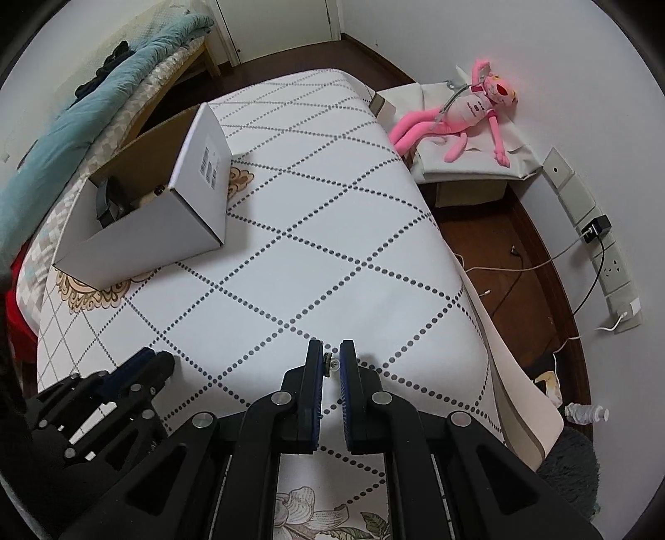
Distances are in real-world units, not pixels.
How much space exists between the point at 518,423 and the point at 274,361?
18.4 cm

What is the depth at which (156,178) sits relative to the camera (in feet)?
0.728

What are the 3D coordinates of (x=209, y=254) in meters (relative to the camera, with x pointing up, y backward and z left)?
(0.022, -0.187, 0.096)

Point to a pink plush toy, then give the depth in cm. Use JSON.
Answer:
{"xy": [466, 116], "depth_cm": 49.7}

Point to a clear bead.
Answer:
(331,366)

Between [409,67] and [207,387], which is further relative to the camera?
[409,67]

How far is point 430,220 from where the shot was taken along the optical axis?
17.7 cm

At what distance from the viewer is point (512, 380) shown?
156 mm

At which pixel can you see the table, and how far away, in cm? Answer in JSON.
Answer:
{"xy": [333, 233], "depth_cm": 17.8}

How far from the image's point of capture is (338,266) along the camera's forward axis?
0.549ft

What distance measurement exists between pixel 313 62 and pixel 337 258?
5.858ft

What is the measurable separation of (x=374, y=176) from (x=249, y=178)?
0.366 ft

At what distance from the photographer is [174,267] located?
18.8 cm

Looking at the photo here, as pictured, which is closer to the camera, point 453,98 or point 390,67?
point 453,98

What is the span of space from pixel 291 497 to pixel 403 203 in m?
0.214

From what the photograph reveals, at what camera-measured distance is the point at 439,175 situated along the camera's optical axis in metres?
0.495

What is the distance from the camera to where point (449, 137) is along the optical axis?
22.04 inches

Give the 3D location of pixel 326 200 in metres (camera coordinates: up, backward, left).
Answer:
(0.063, -0.189, 0.004)

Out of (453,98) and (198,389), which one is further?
(453,98)

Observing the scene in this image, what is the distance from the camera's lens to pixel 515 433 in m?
0.125
